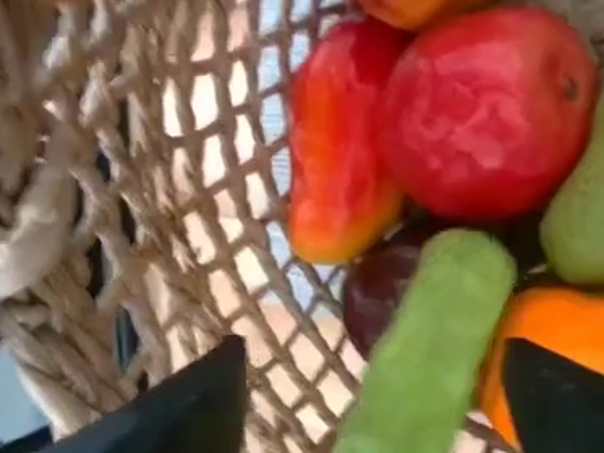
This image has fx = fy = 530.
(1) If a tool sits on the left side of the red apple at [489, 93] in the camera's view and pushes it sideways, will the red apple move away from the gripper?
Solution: yes
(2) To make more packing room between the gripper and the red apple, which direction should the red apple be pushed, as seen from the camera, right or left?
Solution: right
